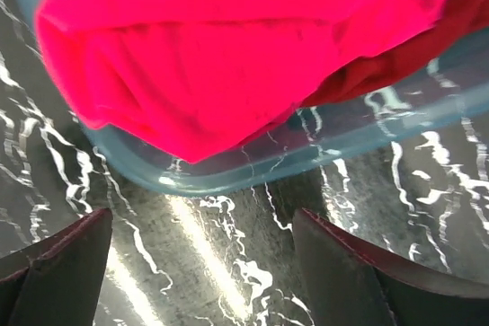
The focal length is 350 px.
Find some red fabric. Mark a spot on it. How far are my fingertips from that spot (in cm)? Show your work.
Where the fingertips would meet: at (200, 215), depth ≈ 14.9 cm
Red fabric: at (188, 49), depth ≈ 20.5 cm
Ahead = object depth - fingertip depth = 20.5 - 14.9 = 5.6 cm
Right of the fingertips ≈ -0.8 cm
Down from the fingertips ≈ -9.0 cm
Straight-line distance = √(ahead² + right² + down²) = √(5.6² + (-0.8)² + (-9.0)²) = 10.6 cm
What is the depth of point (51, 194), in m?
0.351
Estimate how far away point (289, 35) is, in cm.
20.2
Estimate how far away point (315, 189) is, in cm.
29.5
